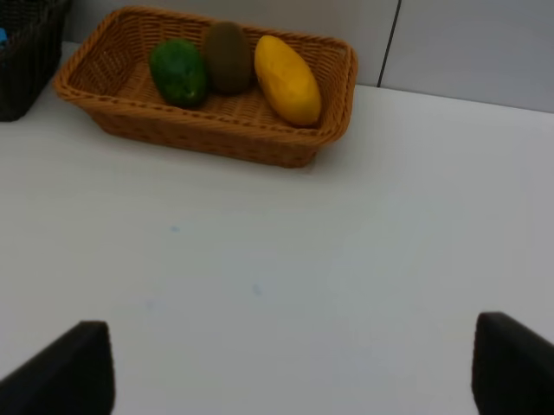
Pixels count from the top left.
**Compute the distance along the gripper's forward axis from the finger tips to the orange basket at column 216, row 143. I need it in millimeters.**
432 millimeters more.

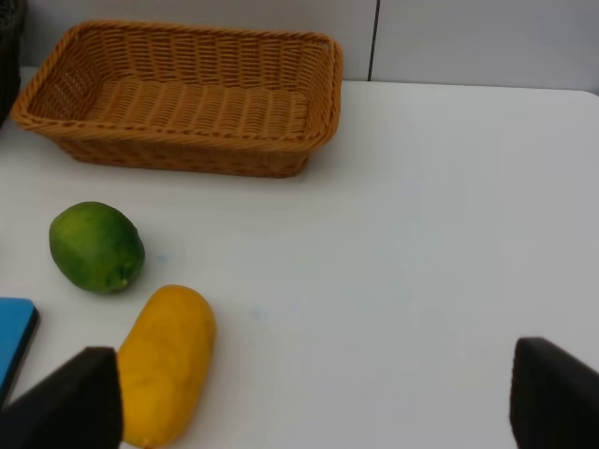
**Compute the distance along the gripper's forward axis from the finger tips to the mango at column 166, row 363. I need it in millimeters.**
202 millimeters more.

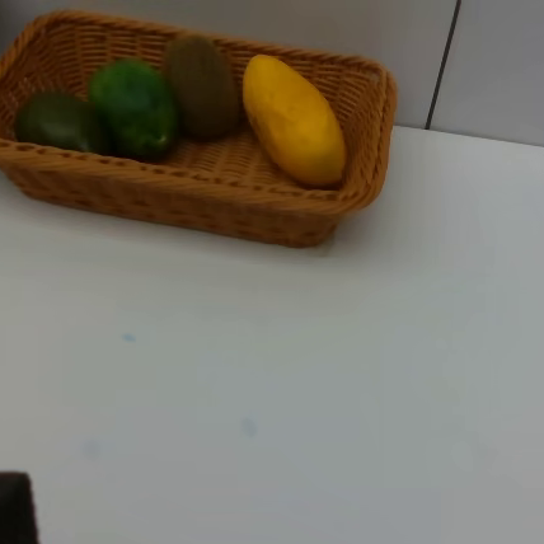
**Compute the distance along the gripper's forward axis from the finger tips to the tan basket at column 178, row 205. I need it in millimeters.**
429 millimeters more.

